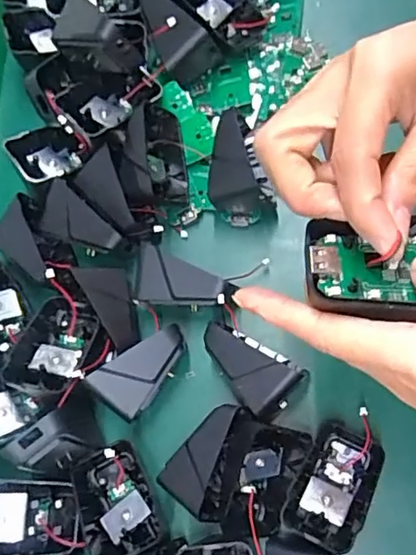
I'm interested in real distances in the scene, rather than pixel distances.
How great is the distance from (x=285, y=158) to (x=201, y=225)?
0.203 meters

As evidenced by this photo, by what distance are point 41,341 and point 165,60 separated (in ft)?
0.719

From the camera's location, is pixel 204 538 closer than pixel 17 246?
Yes

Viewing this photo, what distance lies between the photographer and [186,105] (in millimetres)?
431

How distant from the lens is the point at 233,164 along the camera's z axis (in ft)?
1.222

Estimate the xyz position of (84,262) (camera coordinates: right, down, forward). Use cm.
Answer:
(-8.8, -0.9, 41.7)

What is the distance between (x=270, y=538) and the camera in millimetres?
318

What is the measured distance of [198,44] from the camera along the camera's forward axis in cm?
41.2

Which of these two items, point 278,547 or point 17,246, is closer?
point 278,547

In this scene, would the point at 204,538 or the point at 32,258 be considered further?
the point at 32,258

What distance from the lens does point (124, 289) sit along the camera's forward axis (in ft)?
1.220

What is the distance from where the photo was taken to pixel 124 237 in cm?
38.4

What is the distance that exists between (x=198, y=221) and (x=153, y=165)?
50 millimetres

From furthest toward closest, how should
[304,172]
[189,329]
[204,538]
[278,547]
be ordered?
[189,329] → [204,538] → [278,547] → [304,172]

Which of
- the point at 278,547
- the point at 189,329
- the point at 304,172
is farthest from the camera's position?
the point at 189,329

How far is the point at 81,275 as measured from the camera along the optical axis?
0.366 m

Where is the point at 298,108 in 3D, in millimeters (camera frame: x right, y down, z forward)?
(36, -66, 219)

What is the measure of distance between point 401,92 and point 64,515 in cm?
30.9

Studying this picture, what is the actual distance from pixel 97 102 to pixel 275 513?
0.312 metres

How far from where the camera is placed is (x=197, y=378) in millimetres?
373

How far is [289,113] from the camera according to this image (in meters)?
0.219

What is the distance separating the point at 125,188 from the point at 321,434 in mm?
220

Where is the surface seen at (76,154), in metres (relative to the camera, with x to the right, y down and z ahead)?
(-0.097, -0.091, 0.438)
